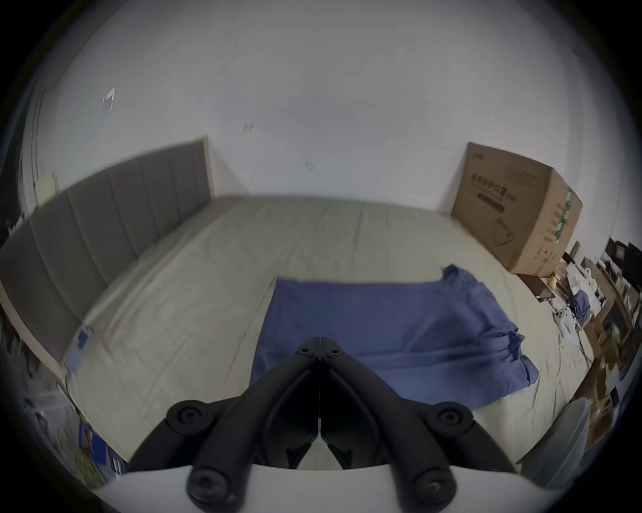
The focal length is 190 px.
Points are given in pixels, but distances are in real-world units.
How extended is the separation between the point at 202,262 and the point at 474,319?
75.5 cm

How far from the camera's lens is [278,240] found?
1.966ft

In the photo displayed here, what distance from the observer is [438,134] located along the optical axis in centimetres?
77.2

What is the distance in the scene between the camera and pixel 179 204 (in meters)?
0.687

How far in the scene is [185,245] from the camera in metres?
0.552

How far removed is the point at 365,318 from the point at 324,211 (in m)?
0.566

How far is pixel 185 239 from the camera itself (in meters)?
0.587

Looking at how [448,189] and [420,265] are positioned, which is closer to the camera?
[420,265]

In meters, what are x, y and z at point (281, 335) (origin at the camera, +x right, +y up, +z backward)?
(-0.074, -0.144, -0.328)

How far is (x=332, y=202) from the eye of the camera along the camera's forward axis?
0.937 m

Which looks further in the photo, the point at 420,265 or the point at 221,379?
the point at 420,265

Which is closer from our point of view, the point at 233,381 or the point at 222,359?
the point at 233,381

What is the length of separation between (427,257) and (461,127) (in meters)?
0.879

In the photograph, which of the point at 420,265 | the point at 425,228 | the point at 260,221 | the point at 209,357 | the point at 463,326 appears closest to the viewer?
the point at 209,357

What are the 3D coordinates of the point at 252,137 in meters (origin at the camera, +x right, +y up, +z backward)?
(-0.367, 0.641, -0.838)

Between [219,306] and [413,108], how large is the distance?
1.177 meters

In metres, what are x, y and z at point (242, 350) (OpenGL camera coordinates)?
(-0.139, -0.165, -0.294)

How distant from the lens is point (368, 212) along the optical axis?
86.8cm

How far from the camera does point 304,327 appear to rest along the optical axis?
348mm

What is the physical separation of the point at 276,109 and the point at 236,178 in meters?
0.445

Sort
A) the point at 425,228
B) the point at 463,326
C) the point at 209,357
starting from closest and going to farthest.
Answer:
the point at 209,357 → the point at 463,326 → the point at 425,228

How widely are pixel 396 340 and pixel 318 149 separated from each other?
36.38 inches

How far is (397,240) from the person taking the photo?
0.657 m
